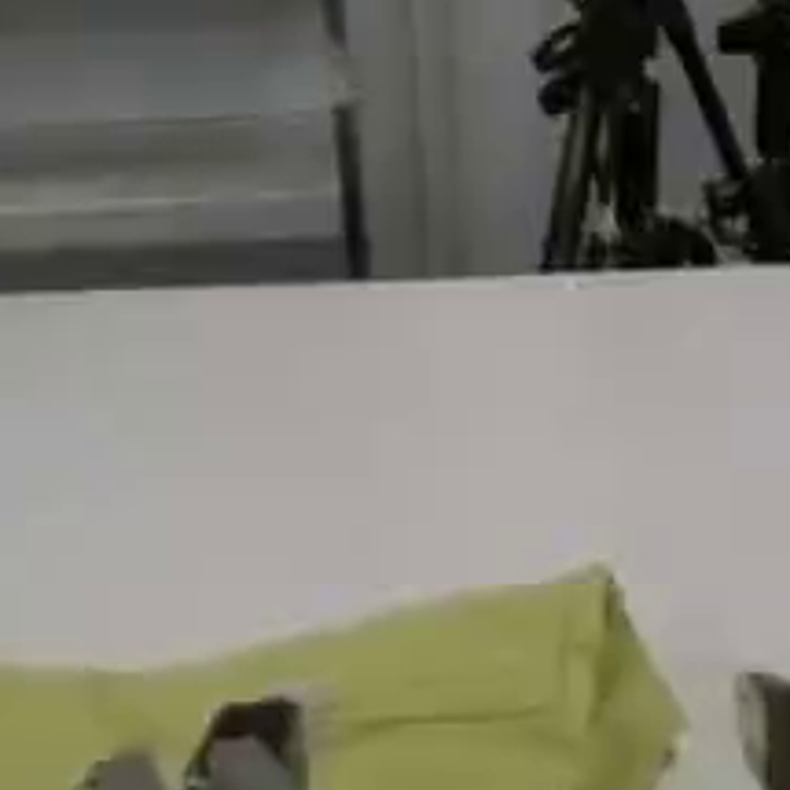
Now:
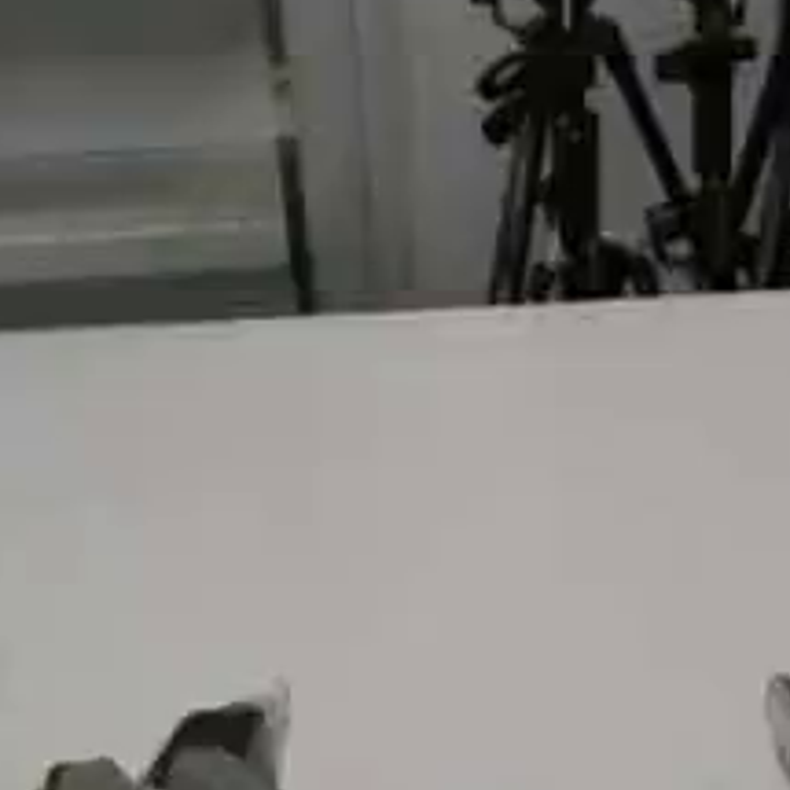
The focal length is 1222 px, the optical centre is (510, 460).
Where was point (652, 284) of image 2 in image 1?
[708, 258]
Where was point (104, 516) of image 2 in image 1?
[149, 478]
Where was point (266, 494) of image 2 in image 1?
[313, 459]
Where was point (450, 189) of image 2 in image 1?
[504, 160]
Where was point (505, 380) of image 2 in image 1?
[560, 350]
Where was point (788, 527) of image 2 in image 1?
out of view
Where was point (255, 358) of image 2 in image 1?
[304, 323]
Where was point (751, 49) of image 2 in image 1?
out of view
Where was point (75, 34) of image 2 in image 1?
[130, 1]
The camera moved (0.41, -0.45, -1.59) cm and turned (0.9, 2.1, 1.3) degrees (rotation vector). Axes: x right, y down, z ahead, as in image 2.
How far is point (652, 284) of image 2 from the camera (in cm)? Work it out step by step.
Same point in image 1: (708, 258)
Lens distortion: small
Without the rotation = (708, 258) rotated by (-0.9, -2.1, -1.3) degrees = (657, 275)
Shift in y = 275 - 284 = -9 px, too small to triangulate
Depth ≈ 124.6 cm
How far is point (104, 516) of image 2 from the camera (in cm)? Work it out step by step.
Same point in image 1: (149, 478)
Lens distortion: small
Without the rotation = (149, 478) rotated by (-0.9, -2.1, -1.3) degrees = (100, 506)
Shift in y = 506 - 516 = -10 px
Pixels from centre = 506 - 460 = 46 px
Depth = (focal length × move down - pixels from centre × move ahead) / shift = (1222 × (-0.45) - 46 × (-1.59)) / (-10) = (-549.9 - (-73.14)) / (-10) = -476.76 / (-10) = 47.7 cm
